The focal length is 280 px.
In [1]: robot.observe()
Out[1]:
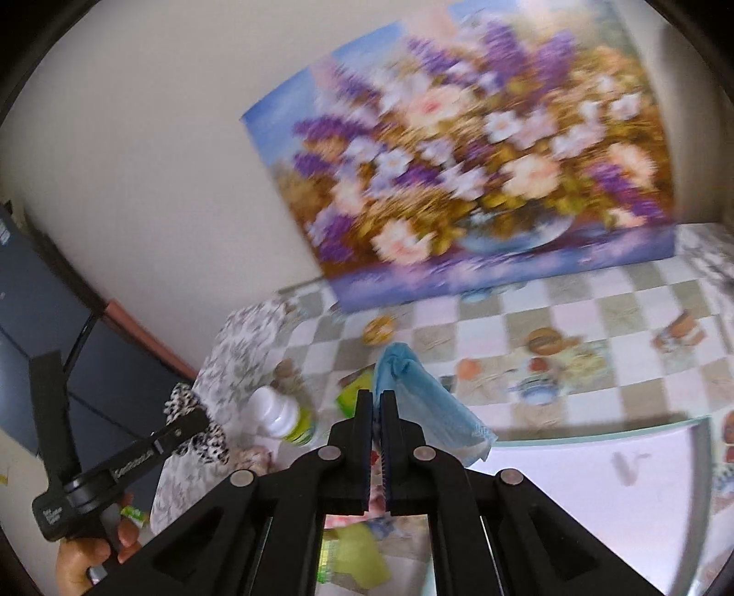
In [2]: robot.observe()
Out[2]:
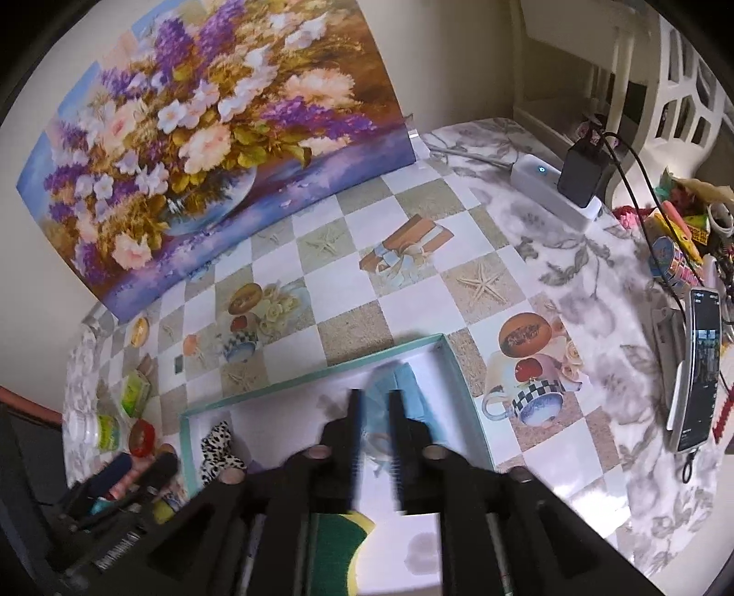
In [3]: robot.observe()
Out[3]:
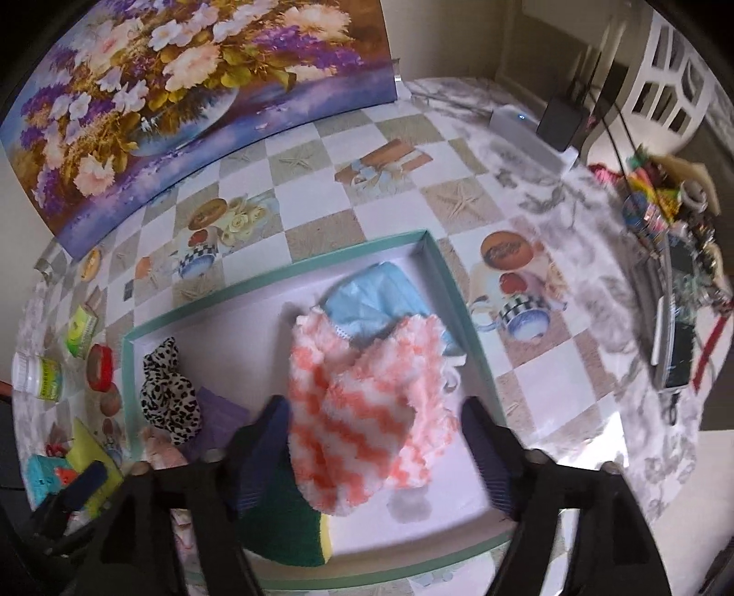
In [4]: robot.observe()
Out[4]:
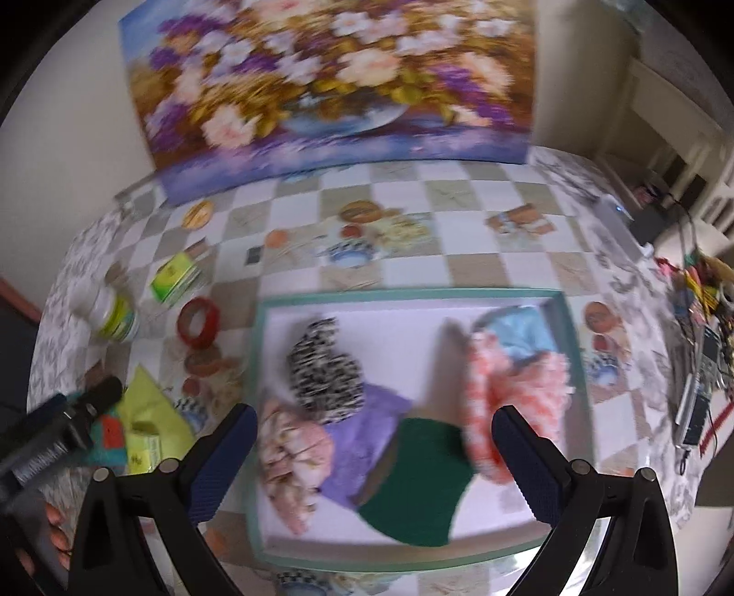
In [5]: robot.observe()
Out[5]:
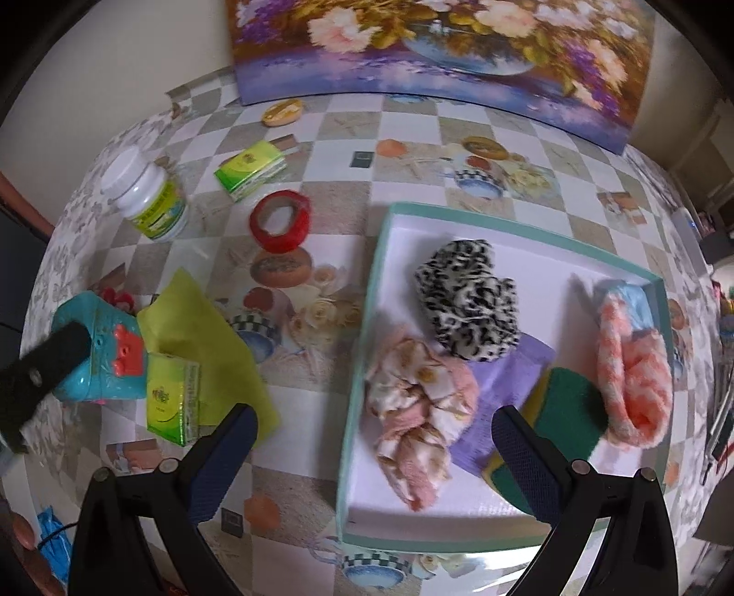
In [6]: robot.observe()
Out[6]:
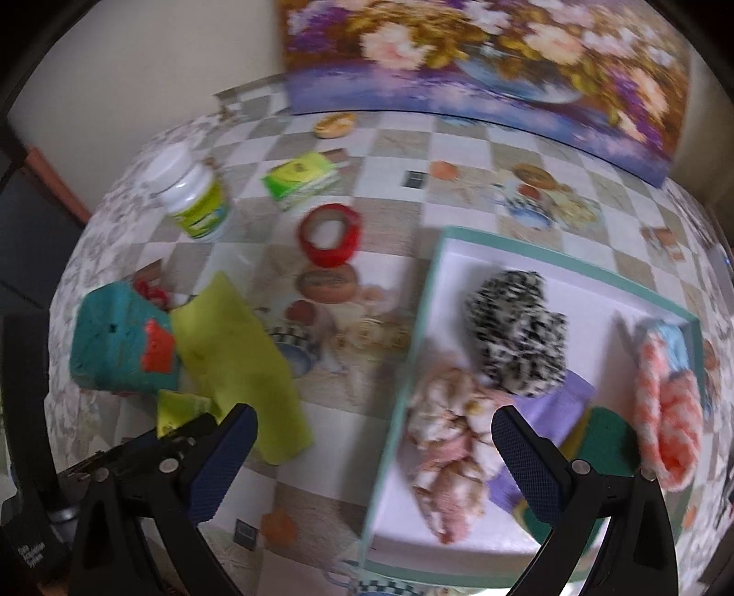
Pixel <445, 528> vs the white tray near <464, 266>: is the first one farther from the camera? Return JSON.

{"answer": false}

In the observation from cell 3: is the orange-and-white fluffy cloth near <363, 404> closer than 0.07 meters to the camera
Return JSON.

{"answer": false}

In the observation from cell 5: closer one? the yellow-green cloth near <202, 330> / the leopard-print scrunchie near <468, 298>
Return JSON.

{"answer": "leopard-print scrunchie"}

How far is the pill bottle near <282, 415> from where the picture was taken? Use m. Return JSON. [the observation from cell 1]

{"answer_m": 0.323}

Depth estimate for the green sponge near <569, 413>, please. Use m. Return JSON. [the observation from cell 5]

{"answer_m": 0.143}

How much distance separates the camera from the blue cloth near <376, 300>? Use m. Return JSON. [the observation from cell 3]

{"answer_m": 0.191}

